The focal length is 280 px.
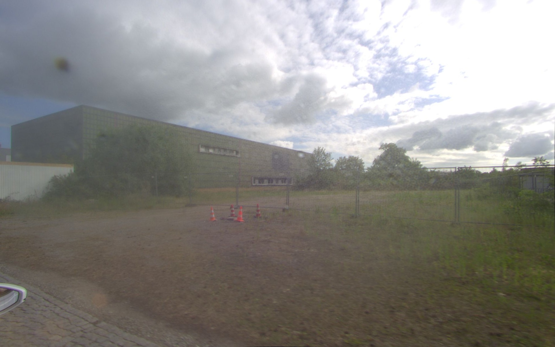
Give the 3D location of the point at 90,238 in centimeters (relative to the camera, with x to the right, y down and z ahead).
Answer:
(-509, 157, 774)

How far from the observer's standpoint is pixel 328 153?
53.8m

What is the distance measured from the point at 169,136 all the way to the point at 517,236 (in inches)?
1078

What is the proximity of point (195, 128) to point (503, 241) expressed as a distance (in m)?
46.9

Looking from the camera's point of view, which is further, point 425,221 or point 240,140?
point 240,140

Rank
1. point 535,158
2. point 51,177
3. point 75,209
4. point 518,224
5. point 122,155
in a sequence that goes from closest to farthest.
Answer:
1. point 518,224
2. point 535,158
3. point 75,209
4. point 51,177
5. point 122,155

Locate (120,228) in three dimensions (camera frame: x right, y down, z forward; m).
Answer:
(-5.24, 1.58, 9.45)

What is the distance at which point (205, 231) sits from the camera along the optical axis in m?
8.70

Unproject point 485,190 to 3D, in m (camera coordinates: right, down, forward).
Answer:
(20.27, 1.13, 27.72)

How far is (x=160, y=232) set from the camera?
8.55 metres

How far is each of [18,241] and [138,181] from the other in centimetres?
1780

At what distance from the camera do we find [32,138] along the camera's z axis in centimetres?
4173

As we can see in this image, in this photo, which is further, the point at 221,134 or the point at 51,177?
the point at 221,134

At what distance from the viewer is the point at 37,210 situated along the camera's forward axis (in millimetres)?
14995

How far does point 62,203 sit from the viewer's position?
56.9ft

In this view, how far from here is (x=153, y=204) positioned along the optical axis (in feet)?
54.9

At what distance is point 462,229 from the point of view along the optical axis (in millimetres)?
8224

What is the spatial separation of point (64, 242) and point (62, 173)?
15.8 meters

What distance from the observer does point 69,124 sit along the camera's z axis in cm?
3557

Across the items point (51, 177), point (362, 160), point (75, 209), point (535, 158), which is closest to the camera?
point (535, 158)

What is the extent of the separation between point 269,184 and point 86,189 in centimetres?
4913

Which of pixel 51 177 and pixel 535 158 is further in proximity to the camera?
pixel 51 177

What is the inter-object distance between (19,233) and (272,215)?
7.98 metres
